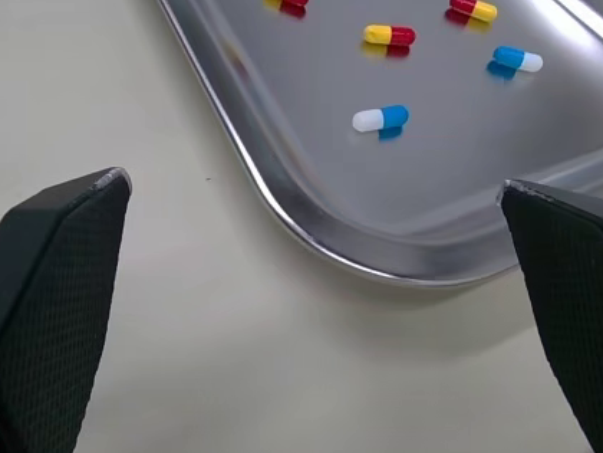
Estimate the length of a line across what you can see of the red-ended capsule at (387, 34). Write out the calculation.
Physical size ≈ 2.0 cm
Edge pixels: (365, 33), (415, 37)
Apparent size = √((415 - 365)² + (37 - 33)²) = 50 px
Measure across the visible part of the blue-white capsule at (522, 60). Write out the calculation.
Physical size ≈ 2.0 cm
Edge pixels: (494, 52), (542, 66)
Apparent size = √((542 - 494)² + (66 - 52)²) = 50 px
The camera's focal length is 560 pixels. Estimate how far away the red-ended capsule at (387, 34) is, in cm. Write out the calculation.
Distance = focal length × physical size / apparent size = 560 × 2.0 / 50 = 22.4 cm
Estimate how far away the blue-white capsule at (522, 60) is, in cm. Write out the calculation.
Distance = focal length × physical size / apparent size = 560 × 2.0 / 50 = 22.4 cm
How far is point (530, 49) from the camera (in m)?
0.234
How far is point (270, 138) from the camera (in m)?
0.159
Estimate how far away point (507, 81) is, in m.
0.220
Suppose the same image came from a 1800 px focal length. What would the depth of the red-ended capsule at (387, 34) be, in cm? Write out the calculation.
Distance = focal length × physical size / apparent size = 1800 × 2.0 / 50 = 72.0 cm
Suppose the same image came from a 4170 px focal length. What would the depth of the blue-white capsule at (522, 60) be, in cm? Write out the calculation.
Distance = focal length × physical size / apparent size = 4170 × 2.0 / 50 = 166.8 cm
